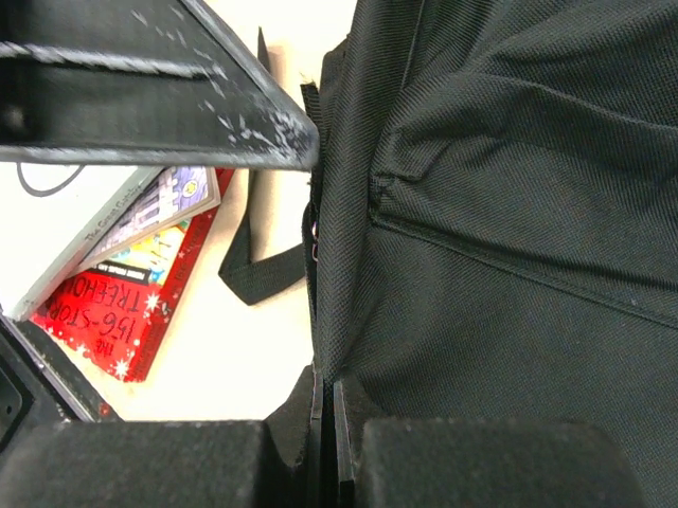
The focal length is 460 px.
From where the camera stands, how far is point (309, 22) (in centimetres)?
34.2

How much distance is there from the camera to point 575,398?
0.642ft

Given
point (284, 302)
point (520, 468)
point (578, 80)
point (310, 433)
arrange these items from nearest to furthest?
point (520, 468) → point (310, 433) → point (578, 80) → point (284, 302)

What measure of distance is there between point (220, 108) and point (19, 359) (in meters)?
0.36

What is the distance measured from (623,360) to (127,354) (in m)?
0.29

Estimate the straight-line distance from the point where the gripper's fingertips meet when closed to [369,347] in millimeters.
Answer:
71

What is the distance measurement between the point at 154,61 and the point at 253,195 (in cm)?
20.8

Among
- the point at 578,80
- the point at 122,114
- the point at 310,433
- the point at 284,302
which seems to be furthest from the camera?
the point at 284,302

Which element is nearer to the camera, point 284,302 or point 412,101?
point 412,101

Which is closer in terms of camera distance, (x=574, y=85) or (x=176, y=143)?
(x=176, y=143)

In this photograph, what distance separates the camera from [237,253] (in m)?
0.30

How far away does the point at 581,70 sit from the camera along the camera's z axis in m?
0.19

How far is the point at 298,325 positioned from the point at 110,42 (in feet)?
0.65

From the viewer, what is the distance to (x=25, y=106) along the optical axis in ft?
0.37

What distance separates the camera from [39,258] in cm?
32.4

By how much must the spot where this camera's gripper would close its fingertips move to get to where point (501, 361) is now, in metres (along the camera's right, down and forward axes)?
(0.077, 0.011, 0.062)

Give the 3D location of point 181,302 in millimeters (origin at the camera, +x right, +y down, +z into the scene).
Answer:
(-112, 34, 324)

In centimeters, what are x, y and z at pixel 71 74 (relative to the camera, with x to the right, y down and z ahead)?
(-6.7, -4.5, 11.4)

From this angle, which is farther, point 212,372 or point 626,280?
point 212,372

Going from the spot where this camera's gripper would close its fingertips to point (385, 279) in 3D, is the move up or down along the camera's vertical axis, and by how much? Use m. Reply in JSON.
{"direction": "up", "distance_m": 0.025}

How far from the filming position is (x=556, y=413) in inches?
7.71

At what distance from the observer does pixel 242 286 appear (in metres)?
0.30

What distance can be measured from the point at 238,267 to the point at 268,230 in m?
0.03

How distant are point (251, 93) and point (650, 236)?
0.588 feet

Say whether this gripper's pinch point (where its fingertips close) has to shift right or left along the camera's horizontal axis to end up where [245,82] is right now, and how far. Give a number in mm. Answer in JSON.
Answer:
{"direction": "left", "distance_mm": 22}

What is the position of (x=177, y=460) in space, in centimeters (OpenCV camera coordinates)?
(-1.1, 1.4, 3.1)

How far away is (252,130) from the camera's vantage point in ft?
0.41
